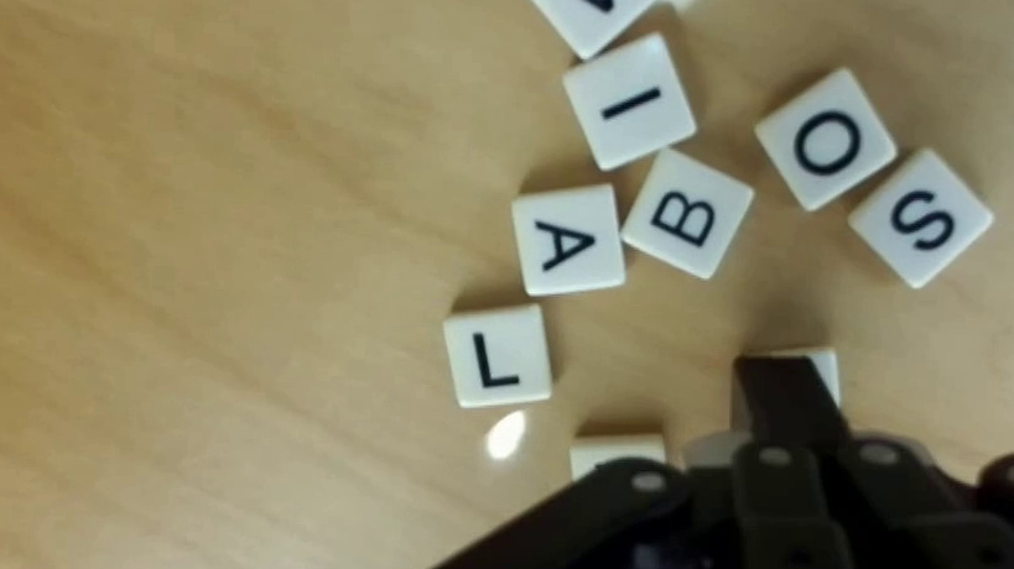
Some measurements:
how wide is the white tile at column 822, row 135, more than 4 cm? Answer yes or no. No
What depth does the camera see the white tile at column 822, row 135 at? 6.2 in, roughly.
